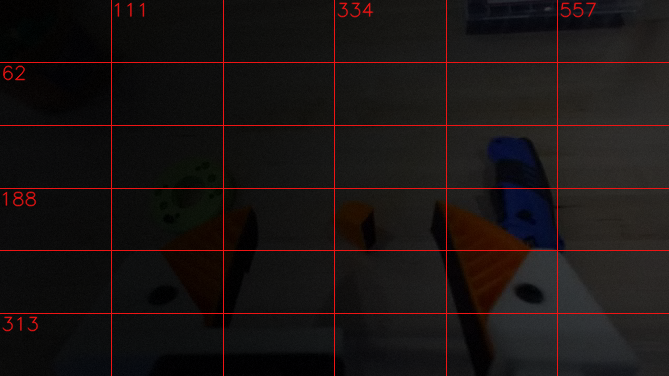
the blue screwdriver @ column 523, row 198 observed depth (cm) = 35.1
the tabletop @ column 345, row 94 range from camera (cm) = 46.9
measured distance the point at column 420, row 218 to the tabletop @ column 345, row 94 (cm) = 18.1
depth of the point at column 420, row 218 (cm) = 39.2
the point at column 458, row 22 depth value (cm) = 49.7
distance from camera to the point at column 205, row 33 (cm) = 54.2
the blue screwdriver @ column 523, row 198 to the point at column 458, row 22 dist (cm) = 26.8
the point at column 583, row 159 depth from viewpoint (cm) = 39.9
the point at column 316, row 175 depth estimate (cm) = 42.7
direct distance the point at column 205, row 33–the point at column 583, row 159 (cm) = 50.4
